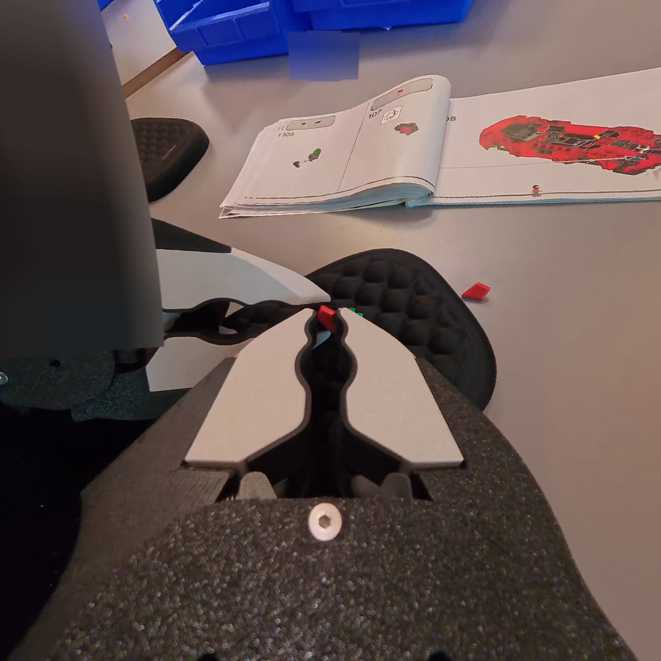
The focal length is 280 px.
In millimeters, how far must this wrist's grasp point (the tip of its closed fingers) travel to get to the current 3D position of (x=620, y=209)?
188

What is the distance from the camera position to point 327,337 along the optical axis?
0.158m

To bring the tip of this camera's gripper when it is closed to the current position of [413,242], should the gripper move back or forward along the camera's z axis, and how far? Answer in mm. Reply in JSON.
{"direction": "forward", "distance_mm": 52}

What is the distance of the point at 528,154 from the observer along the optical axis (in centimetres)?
20.0

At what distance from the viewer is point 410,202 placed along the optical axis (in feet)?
0.677

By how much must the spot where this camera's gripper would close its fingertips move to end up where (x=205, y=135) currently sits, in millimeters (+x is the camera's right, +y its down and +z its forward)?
(-147, -224, 187)

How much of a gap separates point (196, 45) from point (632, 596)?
672 mm

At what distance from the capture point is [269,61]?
1.276 feet

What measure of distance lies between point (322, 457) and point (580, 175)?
238mm

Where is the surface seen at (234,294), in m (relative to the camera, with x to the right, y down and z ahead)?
(-0.045, -0.017, 0.130)

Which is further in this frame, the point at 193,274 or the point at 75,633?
the point at 193,274

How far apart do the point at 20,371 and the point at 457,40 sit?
1.455ft

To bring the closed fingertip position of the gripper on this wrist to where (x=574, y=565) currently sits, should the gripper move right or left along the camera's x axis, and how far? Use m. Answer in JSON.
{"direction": "right", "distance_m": 0.044}

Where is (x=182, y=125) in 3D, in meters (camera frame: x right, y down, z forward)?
(-0.176, -0.245, 0.331)

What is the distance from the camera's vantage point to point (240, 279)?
130 millimetres

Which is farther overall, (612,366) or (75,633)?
(612,366)

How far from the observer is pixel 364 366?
0.301 ft

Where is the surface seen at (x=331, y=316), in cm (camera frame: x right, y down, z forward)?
(0.0, -0.7, 14.1)

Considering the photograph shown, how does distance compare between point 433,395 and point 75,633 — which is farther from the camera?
point 433,395

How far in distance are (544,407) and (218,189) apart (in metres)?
0.327

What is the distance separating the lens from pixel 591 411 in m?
0.129

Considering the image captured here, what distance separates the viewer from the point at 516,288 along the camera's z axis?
16.3cm

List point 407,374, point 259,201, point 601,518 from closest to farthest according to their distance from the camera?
point 407,374 → point 601,518 → point 259,201

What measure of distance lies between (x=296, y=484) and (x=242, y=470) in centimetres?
8.2

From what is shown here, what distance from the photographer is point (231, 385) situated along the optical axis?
0.274ft

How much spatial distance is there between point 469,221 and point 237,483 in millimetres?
206

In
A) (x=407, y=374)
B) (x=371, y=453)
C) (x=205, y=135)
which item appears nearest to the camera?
(x=371, y=453)
